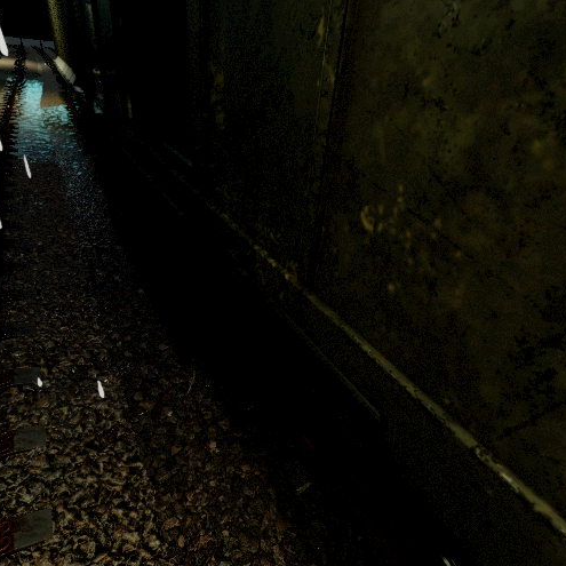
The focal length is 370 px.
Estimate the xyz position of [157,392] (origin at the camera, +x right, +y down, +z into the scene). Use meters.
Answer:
(-1.11, 0.97, 3.34)

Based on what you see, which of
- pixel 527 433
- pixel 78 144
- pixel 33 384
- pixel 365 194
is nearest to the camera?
pixel 527 433

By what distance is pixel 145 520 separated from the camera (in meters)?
2.49

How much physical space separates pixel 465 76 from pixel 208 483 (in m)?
2.82

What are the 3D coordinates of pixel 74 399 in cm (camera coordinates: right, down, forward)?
(-176, 98, 321)

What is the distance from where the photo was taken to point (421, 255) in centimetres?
115

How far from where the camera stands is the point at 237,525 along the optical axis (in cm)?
246

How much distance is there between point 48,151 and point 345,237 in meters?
11.0

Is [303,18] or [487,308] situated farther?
[303,18]

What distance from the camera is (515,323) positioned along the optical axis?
36.9 inches

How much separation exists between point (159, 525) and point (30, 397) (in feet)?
5.16

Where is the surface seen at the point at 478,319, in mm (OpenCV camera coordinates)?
(559, 102, 1025)

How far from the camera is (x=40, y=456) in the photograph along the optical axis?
2724mm

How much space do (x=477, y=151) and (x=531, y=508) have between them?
0.97m

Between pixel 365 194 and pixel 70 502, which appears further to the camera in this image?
pixel 70 502

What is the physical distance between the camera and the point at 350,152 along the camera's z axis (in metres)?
1.33

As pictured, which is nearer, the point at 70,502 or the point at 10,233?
the point at 70,502

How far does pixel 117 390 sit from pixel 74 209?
15.2 feet

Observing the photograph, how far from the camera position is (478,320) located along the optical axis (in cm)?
103

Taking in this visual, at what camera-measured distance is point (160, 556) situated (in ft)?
7.67

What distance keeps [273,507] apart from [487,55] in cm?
270

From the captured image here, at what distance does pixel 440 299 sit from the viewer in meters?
1.12

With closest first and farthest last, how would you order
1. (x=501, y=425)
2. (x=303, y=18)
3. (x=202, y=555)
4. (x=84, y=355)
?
(x=501, y=425) < (x=303, y=18) < (x=202, y=555) < (x=84, y=355)
